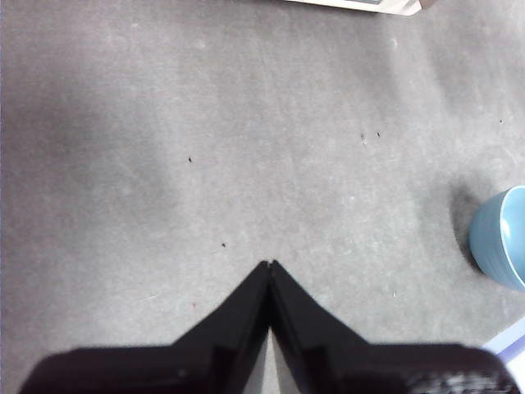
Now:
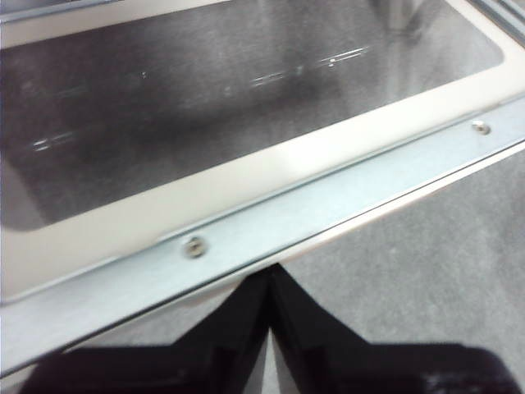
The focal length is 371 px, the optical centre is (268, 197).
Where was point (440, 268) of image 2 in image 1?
[382, 218]
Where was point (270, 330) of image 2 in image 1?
on the gripper
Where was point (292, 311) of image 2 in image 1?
on the gripper
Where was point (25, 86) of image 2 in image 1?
out of view
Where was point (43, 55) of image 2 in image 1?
out of view
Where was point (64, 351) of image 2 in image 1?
moved
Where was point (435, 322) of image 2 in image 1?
[376, 254]
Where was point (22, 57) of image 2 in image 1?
out of view
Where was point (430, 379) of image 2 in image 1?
on the gripper
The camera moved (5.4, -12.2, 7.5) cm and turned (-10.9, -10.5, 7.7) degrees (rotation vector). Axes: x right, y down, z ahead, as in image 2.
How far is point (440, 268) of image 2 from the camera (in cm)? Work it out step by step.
In image 1: (382, 218)
Lens distortion: small
Without the rotation = (382, 218) rotated by (10.9, 10.5, -7.7) degrees = (461, 124)
Shift in y = 124 - 268 = -144 px
Pixels from centre = 124 - 197 = -73 px
Depth = (focal length * move down - pixels from centre * move ahead) / shift = (371 * (-12.2) - (-73) * 7.5) / (-144) = (-4526.2 - (-547.5)) / (-144) = -3978.7 / (-144) = 27.6 cm
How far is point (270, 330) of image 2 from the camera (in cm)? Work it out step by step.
In image 1: it moves with the camera, so can't triangulate
Depth ~ 11.8 cm
